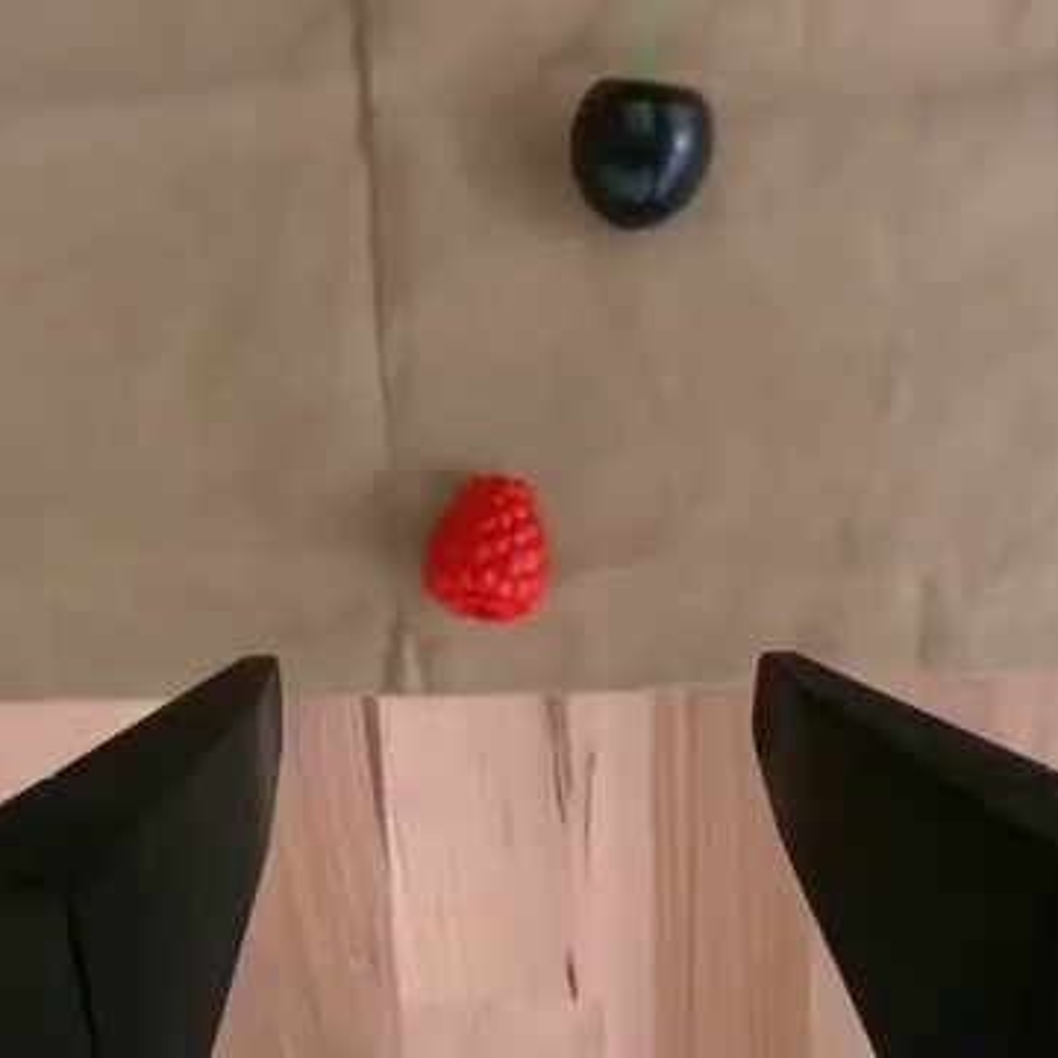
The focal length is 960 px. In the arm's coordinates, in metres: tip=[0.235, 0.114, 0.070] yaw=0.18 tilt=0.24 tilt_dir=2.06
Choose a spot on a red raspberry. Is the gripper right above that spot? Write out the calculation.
Red raspberry: pixel (486, 551)
Where the gripper would land: (523, 586)
Offset right in the picture: about -0.007 m
Offset up in the picture: about 0.006 m
Picture right, in the arm's axes = (cos(yaw), sin(yaw)) = (cos(0.18), sin(0.18)) = (0.984, 0.179)
Picture up, in the arm's axes = (-sin(yaw), cos(yaw)) = (-0.179, 0.984)
Move = offset right * picture right + offset up * picture up = -0.007 * (0.984, 0.179) + 0.006 * (-0.179, 0.984) = (-0.008, 0.005) m
New position = tip + move = (0.235, 0.114) + (-0.008, 0.005) = (0.227, 0.119) m
Length of the move = sqrt((-0.008)^2 + 0.005^2) = 0.009 m
Lined up (within 0.02 m)? 0.009 < 0.02, so yes
